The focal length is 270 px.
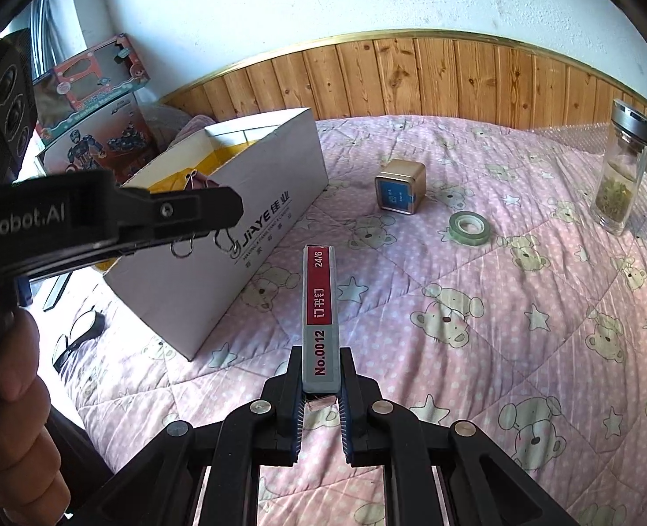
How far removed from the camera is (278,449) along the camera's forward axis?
2.41 inches

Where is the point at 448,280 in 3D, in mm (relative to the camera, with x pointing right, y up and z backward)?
(113, -14, -227)

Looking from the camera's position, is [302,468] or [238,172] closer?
[302,468]

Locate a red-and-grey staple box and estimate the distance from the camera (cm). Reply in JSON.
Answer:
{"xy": [319, 312], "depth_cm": 10.7}

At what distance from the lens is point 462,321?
0.641 ft

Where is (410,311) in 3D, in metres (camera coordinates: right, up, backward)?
(0.072, -0.039, -0.214)

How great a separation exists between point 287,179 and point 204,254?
0.436 ft

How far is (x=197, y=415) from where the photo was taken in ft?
0.586

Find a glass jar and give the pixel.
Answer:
(619, 171)

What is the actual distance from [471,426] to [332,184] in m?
0.366

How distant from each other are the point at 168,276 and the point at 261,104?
2.254 feet

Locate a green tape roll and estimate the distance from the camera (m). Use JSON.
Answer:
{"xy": [470, 226], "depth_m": 0.271}

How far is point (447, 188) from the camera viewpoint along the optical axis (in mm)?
330

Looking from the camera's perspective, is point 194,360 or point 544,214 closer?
point 194,360

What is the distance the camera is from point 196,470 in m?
0.056

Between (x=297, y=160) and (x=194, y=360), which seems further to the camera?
(x=297, y=160)

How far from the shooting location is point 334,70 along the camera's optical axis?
1.786ft

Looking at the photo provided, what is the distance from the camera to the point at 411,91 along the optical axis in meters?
0.521

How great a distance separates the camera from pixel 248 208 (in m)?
0.252

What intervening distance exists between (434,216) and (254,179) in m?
0.201
